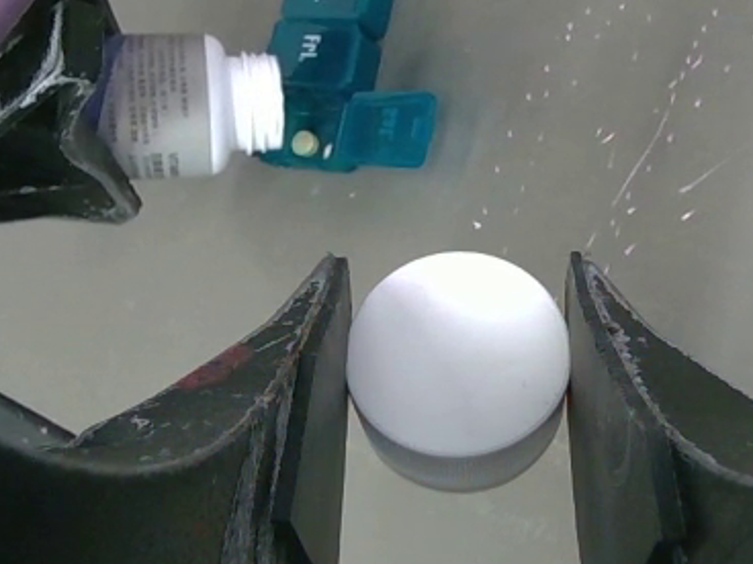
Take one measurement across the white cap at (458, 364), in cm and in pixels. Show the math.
Real size ~ 4.1 cm
Opposite edges: (458, 252), (458, 491)
Size in pixels = 491 - 252 = 239 px
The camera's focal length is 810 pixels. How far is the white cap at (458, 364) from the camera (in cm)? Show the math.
Distance = focal length * real size / size in pixels = 810 * 4.1 / 239 = 13.9 cm
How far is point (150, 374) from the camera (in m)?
0.328
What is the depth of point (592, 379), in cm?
10.5
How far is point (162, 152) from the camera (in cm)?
26.5
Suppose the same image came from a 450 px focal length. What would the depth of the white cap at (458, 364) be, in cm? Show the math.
Distance = focal length * real size / size in pixels = 450 * 4.1 / 239 = 7.7 cm
